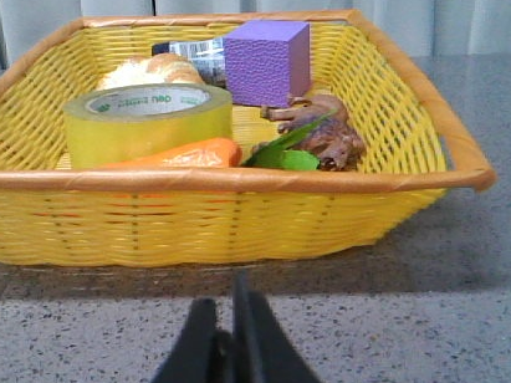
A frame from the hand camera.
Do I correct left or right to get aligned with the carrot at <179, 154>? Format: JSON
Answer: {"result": "left"}
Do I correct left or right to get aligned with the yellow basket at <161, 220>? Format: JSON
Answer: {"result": "left"}
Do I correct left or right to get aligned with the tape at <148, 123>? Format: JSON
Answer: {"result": "left"}
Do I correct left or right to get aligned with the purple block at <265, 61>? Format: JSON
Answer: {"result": "right"}
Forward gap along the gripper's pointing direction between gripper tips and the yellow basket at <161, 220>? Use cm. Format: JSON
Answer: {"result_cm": 15.8}
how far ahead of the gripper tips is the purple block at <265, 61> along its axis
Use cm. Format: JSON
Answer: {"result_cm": 41.5}
